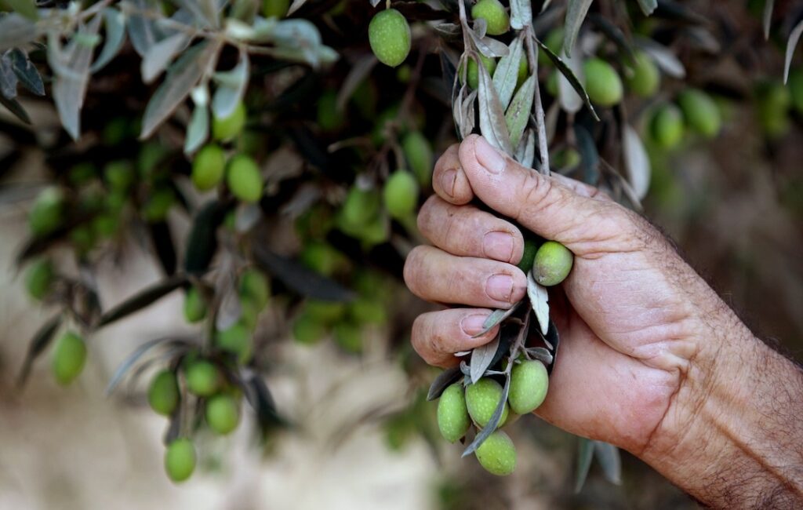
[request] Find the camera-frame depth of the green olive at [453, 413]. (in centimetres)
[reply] about 47.4 centimetres
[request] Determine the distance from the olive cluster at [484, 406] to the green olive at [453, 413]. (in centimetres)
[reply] about 1.4 centimetres
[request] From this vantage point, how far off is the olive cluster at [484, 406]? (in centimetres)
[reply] about 46.6 centimetres
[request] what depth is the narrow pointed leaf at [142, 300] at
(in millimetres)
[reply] about 630 millimetres
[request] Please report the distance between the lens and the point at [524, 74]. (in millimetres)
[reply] about 497 millimetres
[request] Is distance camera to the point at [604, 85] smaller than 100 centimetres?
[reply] yes
